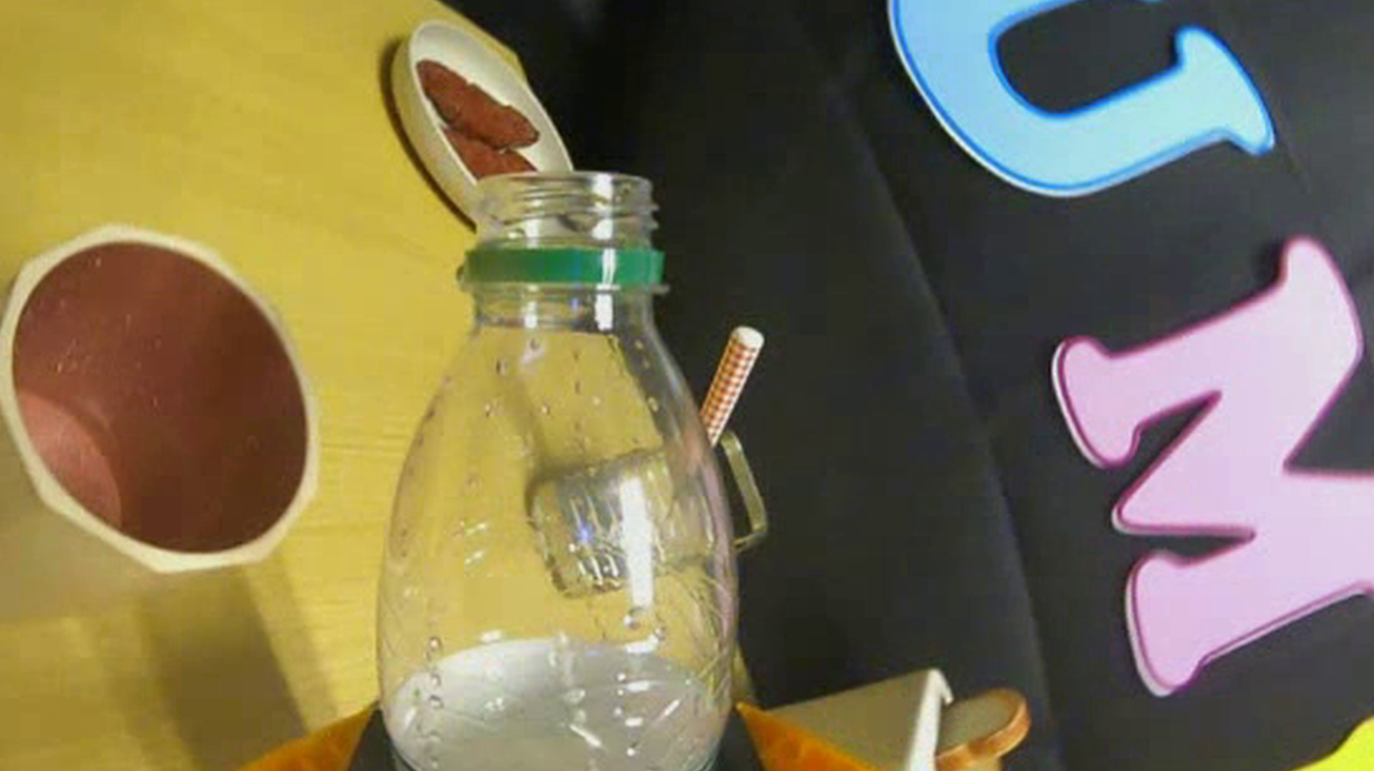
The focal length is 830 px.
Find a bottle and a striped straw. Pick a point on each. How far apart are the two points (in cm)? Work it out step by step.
Bottle: pixel (560, 535), depth ~ 10.9 cm
Striped straw: pixel (739, 346), depth ~ 36.4 cm
Offset in the image plane ~ 8.8 cm
Depth offset = 36.4 - 10.9 = 25.5 cm
Total distance = sqrt(offset in the image plane**2 + depth offset**2) = sqrt(8.8**2 + 25.5**2) = 27.0 cm
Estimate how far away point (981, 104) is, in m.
0.61
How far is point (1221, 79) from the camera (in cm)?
49.9
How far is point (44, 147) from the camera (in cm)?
26.7
